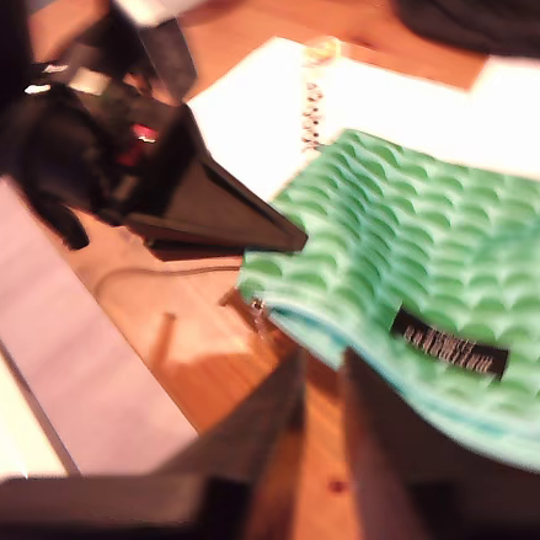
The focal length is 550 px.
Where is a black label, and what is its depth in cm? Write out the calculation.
Position in the image: (480, 358)
Edge pixels: (394, 323), (505, 367)
Size in the image = √((505 − 394)² + (367 − 323)²) = 119 px
Physical size ≈ 5.4 cm
Distance = focal length × physical size ÷ size in the image = 550 × 5.4 ÷ 119 = 25.0 cm
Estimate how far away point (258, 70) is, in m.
0.538
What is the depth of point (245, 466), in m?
0.081
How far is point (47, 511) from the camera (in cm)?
5.4
